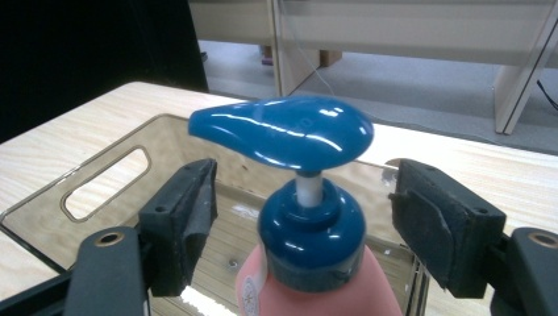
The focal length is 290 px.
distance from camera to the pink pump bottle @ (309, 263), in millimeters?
88
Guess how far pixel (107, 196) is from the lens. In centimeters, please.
31.5
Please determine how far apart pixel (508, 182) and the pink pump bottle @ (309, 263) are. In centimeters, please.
28.4
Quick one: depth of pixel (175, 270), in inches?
2.7
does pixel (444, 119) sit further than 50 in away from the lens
Yes.
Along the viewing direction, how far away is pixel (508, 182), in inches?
10.8
